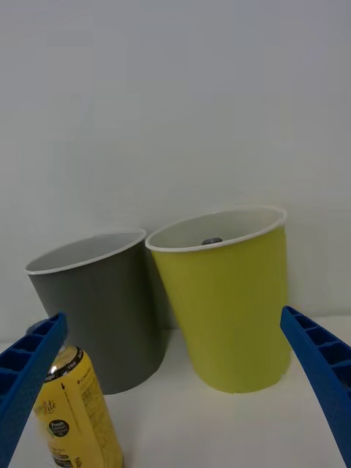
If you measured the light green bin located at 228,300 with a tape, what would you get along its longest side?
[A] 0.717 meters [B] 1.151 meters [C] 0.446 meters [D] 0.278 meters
[D]
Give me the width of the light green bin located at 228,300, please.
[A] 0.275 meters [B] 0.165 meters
[B]
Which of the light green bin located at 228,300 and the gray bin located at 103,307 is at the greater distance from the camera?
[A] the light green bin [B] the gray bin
[B]
